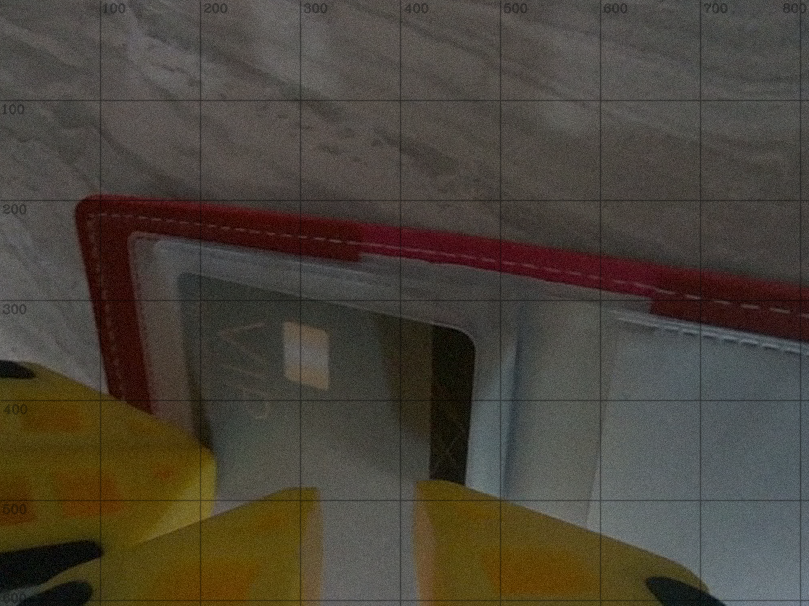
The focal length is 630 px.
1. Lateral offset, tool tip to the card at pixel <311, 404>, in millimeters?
left: 9 millimetres
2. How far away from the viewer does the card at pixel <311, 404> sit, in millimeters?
about 104 millimetres
